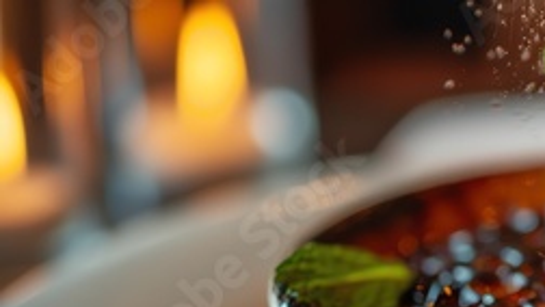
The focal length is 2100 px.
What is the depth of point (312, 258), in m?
0.302
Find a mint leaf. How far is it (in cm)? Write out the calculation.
Location: (342, 279)
Edge pixels: (275, 271), (407, 288)
Span in the image = sqrt((407 - 275)^2 + (288 - 271)^2) = 133 px
Actual span: about 1.9 cm
Distance from the camera = focal length * actual span / span in the image = 2100 * 1.9 / 133 = 30.0 cm
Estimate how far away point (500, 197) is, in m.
0.346
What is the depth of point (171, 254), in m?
0.377
